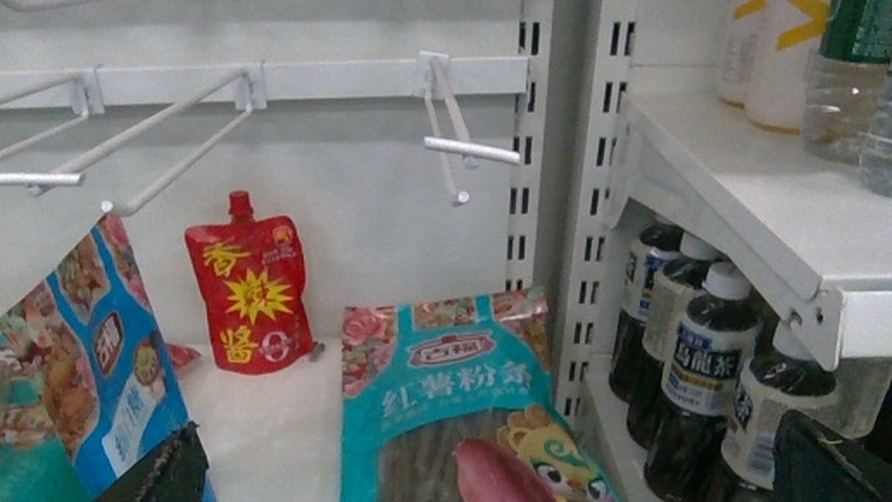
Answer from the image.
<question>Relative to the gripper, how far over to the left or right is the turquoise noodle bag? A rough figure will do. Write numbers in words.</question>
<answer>right by four centimetres</answer>
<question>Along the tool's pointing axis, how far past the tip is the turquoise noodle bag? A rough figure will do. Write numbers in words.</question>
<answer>twenty-five centimetres</answer>
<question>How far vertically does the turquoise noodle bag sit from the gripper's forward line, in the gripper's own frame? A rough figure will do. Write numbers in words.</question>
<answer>down by twenty-seven centimetres</answer>
